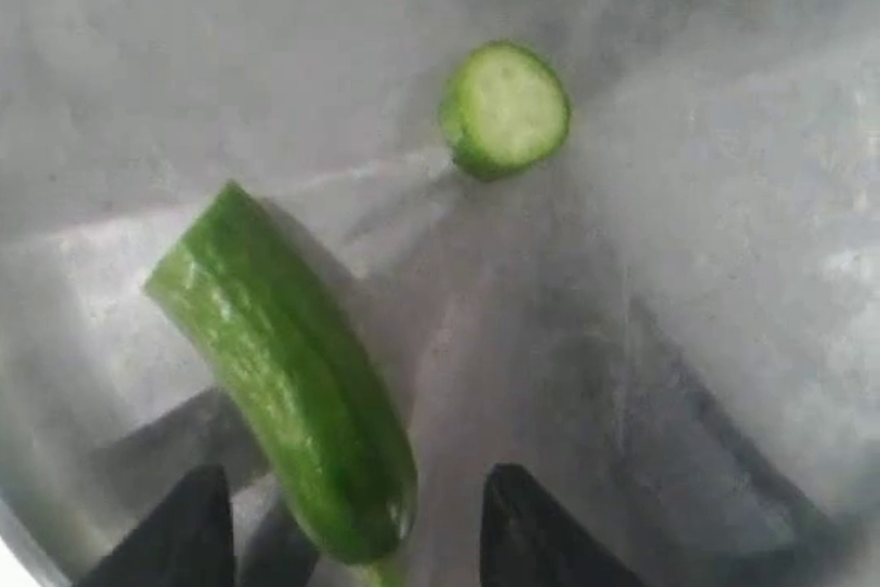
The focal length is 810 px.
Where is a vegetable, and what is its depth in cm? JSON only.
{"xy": [506, 108], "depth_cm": 15.4}
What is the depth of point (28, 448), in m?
0.15
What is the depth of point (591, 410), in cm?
17.4
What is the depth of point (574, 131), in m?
0.18
